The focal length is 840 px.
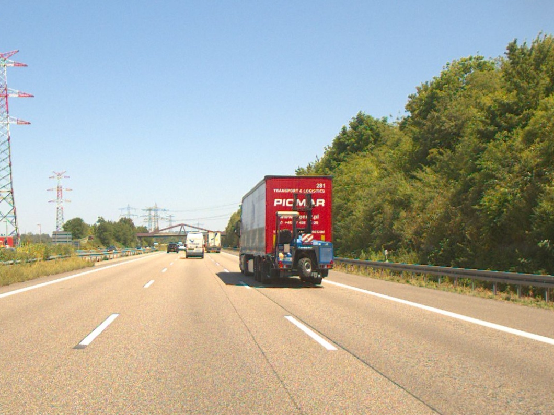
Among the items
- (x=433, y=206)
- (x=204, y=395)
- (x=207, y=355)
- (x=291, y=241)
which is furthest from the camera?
(x=433, y=206)

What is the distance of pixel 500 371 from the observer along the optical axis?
10.6m

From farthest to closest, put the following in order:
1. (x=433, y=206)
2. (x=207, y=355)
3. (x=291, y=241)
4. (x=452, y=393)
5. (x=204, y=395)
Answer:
(x=433, y=206) → (x=291, y=241) → (x=207, y=355) → (x=452, y=393) → (x=204, y=395)

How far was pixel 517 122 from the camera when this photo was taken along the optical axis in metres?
39.3

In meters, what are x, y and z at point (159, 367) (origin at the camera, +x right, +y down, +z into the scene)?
(-1.46, 1.89, 10.33)

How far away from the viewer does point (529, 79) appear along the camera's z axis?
125ft

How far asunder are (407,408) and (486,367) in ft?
10.5

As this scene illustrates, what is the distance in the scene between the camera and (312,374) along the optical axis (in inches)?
398

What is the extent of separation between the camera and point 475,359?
456 inches

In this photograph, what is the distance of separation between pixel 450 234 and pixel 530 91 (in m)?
7.49

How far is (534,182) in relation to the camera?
33008mm

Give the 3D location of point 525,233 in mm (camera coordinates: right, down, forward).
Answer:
(9035, 926, 31675)

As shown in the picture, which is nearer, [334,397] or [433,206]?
[334,397]

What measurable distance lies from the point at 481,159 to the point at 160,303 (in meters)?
21.0

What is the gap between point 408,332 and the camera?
15.0m

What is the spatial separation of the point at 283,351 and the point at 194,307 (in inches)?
327

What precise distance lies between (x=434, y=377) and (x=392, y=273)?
31.7 metres

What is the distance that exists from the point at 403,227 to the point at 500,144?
13301mm

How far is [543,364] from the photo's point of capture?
37.2ft

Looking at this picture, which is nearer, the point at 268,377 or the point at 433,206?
the point at 268,377

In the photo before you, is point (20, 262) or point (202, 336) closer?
point (202, 336)

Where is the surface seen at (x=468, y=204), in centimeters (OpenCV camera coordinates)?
(886, -9, 4023)

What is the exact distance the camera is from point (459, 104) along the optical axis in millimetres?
57632
